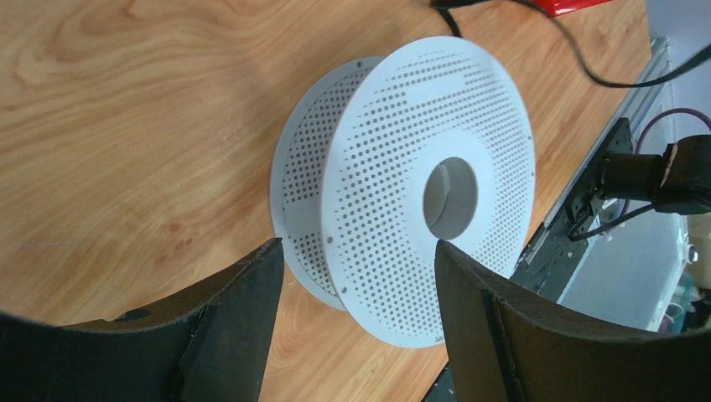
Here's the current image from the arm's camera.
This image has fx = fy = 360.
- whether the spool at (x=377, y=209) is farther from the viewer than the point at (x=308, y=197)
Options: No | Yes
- No
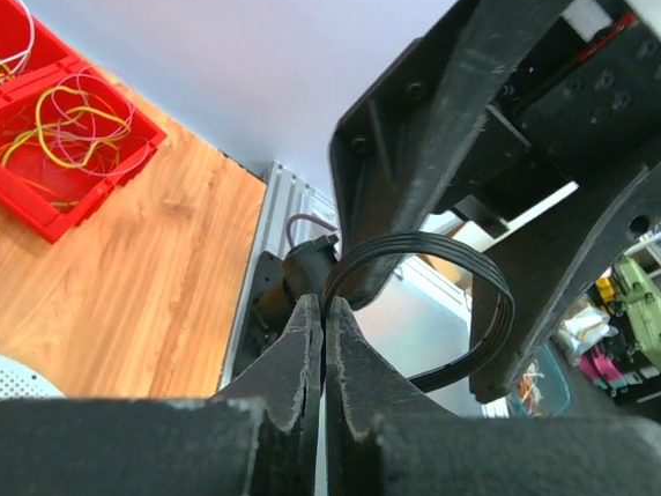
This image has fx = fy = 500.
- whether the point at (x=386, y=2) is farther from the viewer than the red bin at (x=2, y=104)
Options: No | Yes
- Yes
